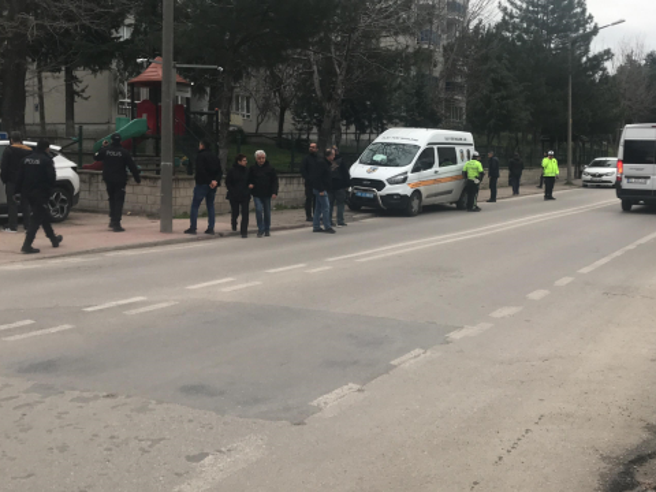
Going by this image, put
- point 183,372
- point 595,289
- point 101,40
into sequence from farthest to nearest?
point 101,40
point 595,289
point 183,372

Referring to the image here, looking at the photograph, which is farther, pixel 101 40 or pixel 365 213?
pixel 101 40

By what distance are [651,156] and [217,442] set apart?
2043 cm

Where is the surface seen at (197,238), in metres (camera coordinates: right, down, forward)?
(-2.47, -0.14, 15.57)

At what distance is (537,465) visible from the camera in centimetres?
460

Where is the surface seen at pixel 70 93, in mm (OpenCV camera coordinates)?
(-12860, -7621, 41328)

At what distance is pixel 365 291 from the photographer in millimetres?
9958

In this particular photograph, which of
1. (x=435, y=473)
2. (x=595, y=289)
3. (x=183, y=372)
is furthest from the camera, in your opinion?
(x=595, y=289)

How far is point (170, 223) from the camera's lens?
16.0m

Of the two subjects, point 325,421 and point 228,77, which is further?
point 228,77

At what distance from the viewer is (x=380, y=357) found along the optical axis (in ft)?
22.6

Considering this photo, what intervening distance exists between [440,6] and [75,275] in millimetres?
30196

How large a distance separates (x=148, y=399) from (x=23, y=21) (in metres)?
20.7

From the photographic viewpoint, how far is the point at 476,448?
484 cm

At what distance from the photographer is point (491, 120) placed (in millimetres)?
41100

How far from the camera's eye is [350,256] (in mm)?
13295

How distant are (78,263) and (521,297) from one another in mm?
6495

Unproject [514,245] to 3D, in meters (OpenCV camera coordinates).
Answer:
(3.52, -0.01, 15.17)

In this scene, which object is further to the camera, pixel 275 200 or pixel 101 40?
pixel 101 40

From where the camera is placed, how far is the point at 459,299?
31.4ft

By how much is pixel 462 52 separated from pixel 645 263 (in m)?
33.2

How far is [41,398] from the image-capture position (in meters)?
5.61

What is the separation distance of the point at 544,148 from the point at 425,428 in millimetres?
47496
